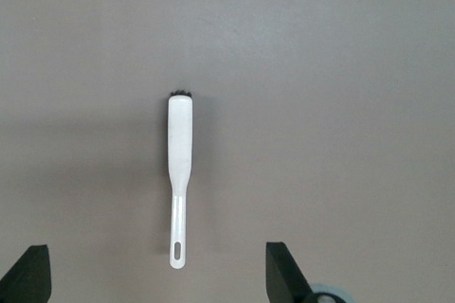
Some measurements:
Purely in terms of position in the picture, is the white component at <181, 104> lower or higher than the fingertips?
higher
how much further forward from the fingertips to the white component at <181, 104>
0.429 meters
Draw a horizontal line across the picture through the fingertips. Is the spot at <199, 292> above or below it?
below
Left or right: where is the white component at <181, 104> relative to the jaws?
right
